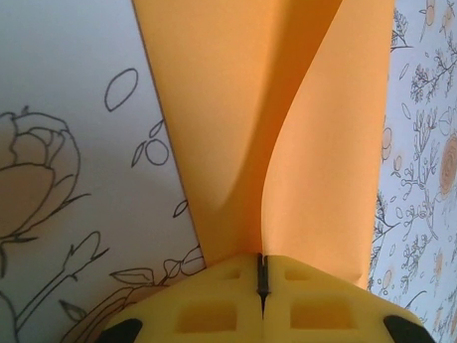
What does the arm have to do, in the gripper's frame, to bring its fingertips to the paper plane at (232, 43)? A rough figure will do. Tell me briefly.
Shift 1 cm to the left, 5 cm up and 1 cm forward.

